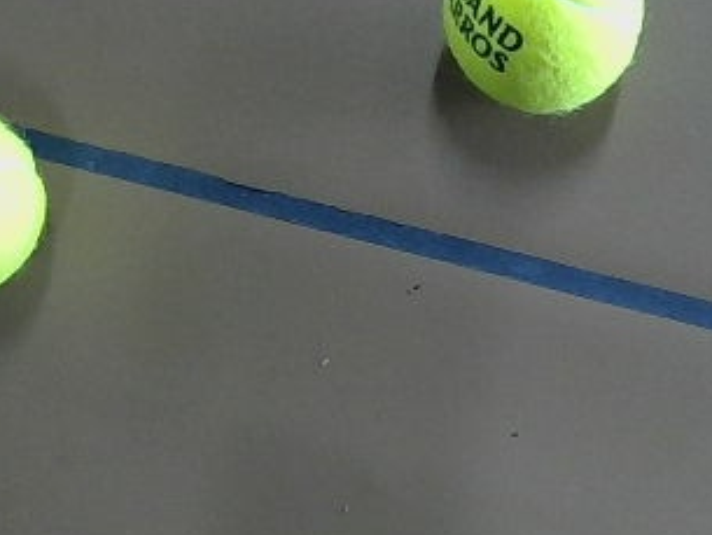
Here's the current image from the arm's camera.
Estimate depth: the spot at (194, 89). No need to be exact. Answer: 16 inches
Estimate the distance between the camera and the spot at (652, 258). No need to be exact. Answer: 15 inches
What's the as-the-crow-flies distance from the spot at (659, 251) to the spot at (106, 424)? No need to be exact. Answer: 8 inches
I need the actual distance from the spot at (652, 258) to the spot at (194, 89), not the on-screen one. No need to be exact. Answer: 7 inches
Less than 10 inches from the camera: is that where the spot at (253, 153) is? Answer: No
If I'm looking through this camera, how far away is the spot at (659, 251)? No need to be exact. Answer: 15 inches
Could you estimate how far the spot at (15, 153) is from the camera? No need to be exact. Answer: 15 inches
